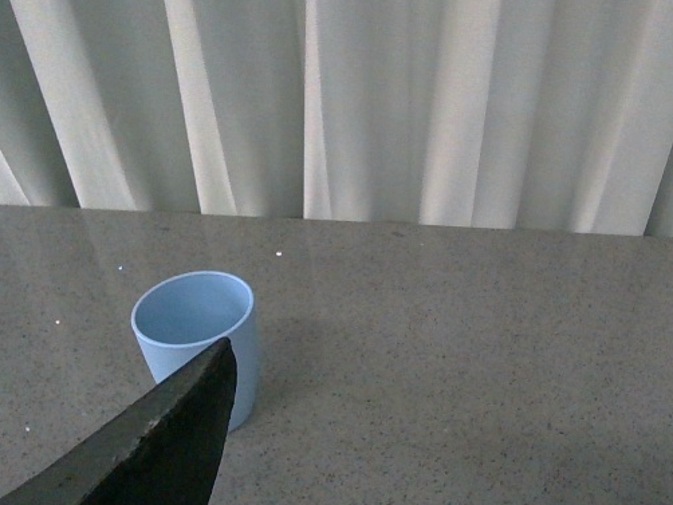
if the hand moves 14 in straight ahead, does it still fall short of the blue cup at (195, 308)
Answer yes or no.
no
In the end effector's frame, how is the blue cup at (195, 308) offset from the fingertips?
left: 16.7 cm; down: 17.4 cm; forward: 24.9 cm
